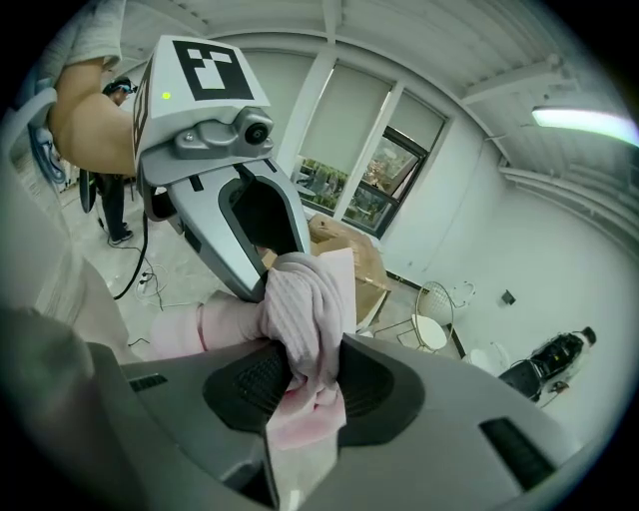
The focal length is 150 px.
Can you tell if point (344, 158) is more than 100 cm away from the camera?
Answer: Yes.
Going by depth from the camera, is point (389, 238) the nearer one relative to point (369, 241)?
Answer: No.
Could you check which is nearer to the camera, point (364, 134) or point (407, 279)?
Answer: point (364, 134)
what is distance of point (309, 170) to the camera
(in centimetres)
Answer: 206
what is distance of point (327, 174) to the camera
(in centimetres)
Answer: 205
